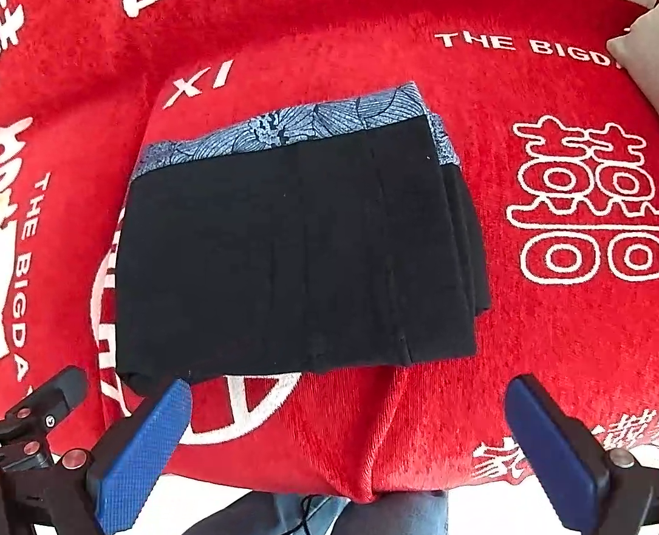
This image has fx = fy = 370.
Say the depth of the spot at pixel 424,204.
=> approx. 0.229 m
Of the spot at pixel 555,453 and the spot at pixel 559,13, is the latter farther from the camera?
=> yes
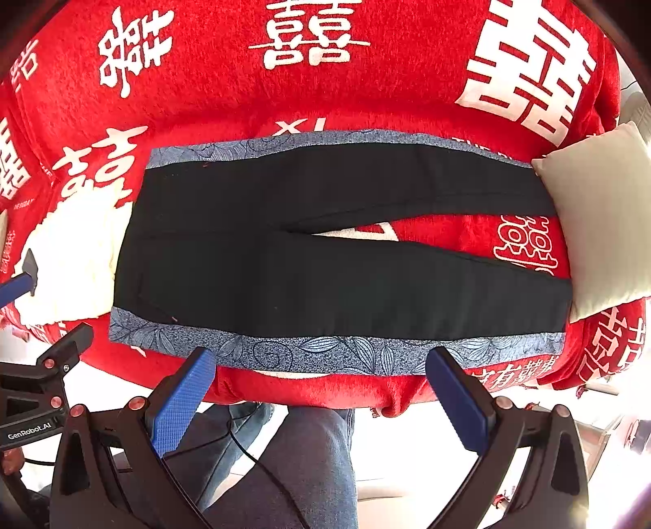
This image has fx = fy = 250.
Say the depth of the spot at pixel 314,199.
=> approx. 0.323 m
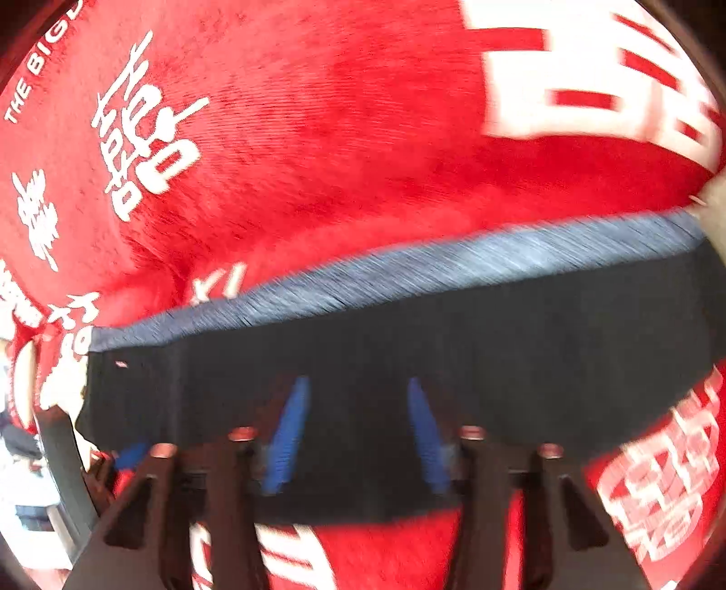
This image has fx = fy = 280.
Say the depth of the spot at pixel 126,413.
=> approx. 0.216 m
